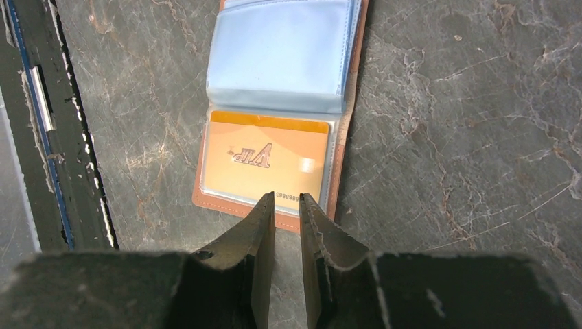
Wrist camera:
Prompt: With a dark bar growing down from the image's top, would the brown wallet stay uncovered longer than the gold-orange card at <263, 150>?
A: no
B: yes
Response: B

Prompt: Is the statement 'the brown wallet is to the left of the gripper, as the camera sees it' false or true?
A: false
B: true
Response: B

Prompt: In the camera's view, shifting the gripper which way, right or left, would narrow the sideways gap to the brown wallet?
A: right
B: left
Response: B

